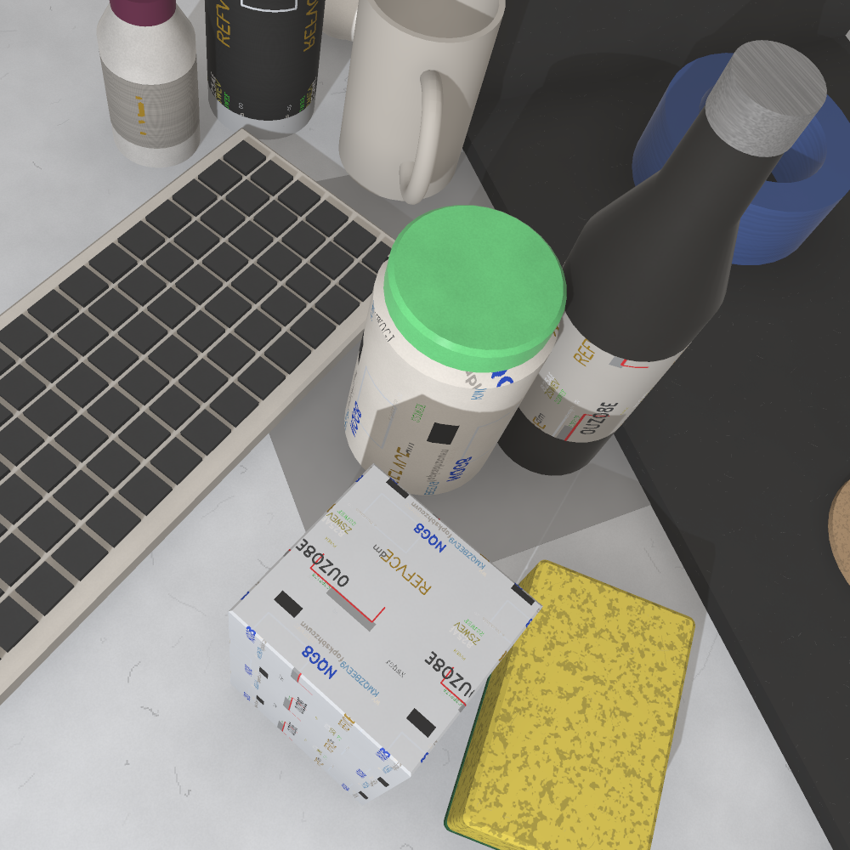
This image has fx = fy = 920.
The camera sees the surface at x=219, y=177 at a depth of 0.484 m.
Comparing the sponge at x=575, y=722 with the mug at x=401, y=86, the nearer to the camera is the sponge.
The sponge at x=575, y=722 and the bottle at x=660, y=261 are 0.184 m apart.
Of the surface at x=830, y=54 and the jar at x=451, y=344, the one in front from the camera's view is the jar at x=451, y=344.
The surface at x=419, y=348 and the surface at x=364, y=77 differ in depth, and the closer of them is the surface at x=419, y=348.
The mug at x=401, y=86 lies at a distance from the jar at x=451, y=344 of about 0.183 m.
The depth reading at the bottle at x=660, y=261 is 0.321 m.
